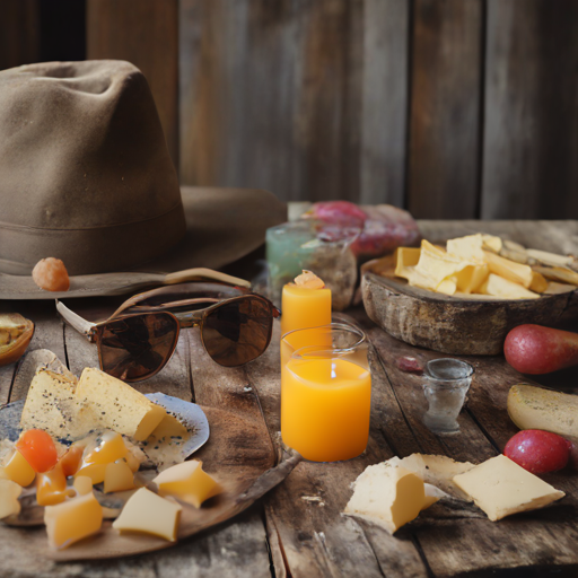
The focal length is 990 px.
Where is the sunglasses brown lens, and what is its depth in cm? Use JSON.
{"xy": [137, 344], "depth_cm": 66.7}
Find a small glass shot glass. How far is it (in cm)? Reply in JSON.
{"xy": [445, 393], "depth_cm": 60.2}
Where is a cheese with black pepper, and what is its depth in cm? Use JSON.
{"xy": [119, 404], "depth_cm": 55.5}
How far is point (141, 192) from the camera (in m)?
0.855
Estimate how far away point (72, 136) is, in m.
0.816
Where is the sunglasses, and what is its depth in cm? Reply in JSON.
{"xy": [165, 321], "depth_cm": 67.6}
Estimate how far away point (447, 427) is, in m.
0.607
